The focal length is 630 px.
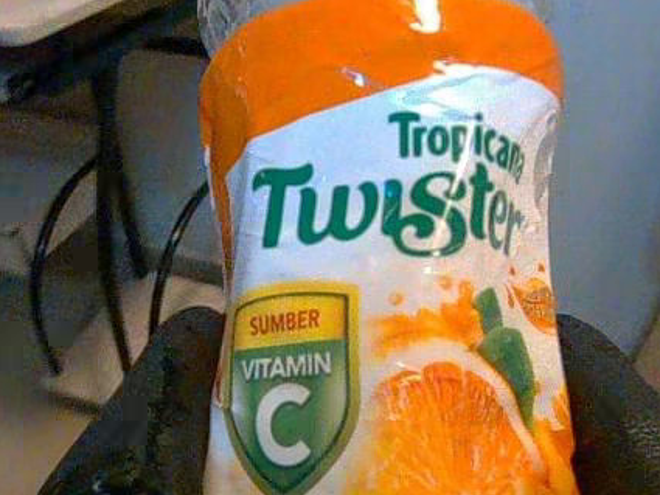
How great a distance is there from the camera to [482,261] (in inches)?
2.82

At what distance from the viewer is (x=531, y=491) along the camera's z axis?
64 mm

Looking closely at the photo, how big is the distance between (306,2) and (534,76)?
0.098ft

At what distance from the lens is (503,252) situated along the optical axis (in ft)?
0.242

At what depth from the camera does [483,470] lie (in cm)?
6.3

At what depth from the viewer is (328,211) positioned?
7.1 cm

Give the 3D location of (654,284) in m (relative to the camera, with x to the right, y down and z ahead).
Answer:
(0.482, 0.056, 0.939)

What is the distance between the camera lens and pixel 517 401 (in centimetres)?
6.8

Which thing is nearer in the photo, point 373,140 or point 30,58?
point 373,140

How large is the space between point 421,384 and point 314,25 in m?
0.043

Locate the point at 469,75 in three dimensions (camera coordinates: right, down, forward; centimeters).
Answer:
(1.6, -2.0, 7.6)

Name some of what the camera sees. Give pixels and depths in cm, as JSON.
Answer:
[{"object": "orange Tropicana Twister label", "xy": [384, 373], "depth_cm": 6.5}]

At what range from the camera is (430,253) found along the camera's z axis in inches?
2.74

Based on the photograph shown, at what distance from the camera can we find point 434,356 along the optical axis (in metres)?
0.066

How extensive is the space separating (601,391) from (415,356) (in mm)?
24

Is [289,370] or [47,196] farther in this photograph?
[47,196]

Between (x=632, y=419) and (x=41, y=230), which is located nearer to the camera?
(x=632, y=419)
